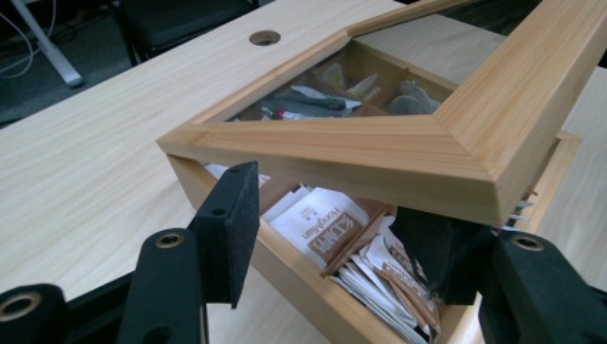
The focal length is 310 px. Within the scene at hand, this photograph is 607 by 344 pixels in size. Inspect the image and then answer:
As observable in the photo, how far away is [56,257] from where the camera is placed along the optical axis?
0.859 ft

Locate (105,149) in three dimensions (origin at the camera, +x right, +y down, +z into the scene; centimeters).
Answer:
(-21.8, -2.4, 33.9)

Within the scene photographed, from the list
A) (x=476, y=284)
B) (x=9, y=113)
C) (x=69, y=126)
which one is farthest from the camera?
(x=9, y=113)

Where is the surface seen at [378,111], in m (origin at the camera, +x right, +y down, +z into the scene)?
(0.064, -0.052, 0.265)

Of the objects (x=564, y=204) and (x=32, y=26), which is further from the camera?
(x=32, y=26)

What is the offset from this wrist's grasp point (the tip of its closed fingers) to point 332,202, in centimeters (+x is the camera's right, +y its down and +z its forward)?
(1.3, 1.6, 12.2)

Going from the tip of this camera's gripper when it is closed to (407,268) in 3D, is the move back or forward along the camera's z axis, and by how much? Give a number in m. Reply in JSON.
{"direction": "forward", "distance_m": 0.090}

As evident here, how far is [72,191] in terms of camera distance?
305 mm

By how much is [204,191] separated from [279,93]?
4.20 inches

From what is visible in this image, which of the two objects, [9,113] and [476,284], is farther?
[9,113]

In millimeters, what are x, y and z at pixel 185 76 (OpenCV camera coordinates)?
(-162, -130, 424)

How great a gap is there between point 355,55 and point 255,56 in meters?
0.185

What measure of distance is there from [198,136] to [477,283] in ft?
0.577

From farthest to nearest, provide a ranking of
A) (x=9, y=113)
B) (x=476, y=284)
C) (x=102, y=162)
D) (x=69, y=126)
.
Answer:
(x=9, y=113)
(x=69, y=126)
(x=102, y=162)
(x=476, y=284)

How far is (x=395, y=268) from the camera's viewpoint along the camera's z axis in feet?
0.650

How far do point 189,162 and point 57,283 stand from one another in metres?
0.150

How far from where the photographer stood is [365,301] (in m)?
0.169

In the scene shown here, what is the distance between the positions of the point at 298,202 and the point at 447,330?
122 millimetres

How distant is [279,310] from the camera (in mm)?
233

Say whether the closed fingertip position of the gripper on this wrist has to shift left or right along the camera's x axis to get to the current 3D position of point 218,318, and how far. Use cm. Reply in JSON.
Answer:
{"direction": "left", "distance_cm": 7.3}

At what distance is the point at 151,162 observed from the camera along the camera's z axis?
0.326m

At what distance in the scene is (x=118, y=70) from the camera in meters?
1.499

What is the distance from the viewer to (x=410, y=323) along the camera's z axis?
0.166 metres

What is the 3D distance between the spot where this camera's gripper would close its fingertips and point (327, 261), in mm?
99

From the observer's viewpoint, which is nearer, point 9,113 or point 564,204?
point 564,204

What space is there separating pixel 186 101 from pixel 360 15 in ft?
1.094

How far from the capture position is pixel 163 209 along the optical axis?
29.0cm
